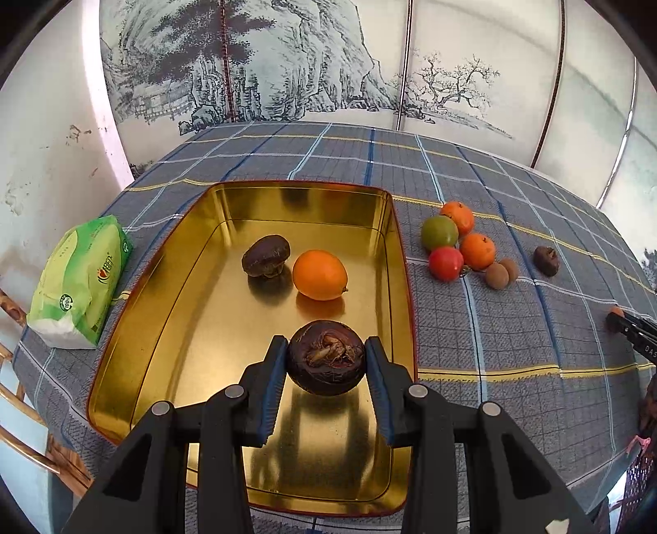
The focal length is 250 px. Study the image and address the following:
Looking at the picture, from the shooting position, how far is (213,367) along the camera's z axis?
0.517 feet

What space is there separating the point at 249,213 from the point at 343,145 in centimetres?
27.4

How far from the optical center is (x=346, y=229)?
25.2 cm

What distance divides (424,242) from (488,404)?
18.8 cm

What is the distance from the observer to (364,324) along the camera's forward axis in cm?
18.4

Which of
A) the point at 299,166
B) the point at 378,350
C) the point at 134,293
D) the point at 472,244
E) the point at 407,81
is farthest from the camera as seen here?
the point at 407,81

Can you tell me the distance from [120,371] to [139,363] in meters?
0.02

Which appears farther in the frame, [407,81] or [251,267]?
[407,81]

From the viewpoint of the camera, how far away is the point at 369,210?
235 millimetres

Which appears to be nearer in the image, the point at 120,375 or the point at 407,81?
the point at 120,375

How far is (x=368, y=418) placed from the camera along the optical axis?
0.14m

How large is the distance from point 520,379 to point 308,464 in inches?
6.67

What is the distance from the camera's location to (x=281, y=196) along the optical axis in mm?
235

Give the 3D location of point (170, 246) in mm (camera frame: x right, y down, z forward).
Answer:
(-124, -26, 172)

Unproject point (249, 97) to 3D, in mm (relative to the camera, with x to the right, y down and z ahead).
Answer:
(-225, -528, 568)

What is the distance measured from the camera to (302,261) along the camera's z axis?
18.0 cm

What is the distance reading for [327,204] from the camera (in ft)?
0.78

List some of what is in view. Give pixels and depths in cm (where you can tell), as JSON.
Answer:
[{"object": "gold tin", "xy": [144, 316], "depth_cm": 14.5}, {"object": "checked cloth", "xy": [513, 329], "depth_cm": 17.7}, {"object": "dark mangosteen", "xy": [326, 357], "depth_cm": 10.2}, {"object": "green tissue pack", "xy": [80, 284]}]
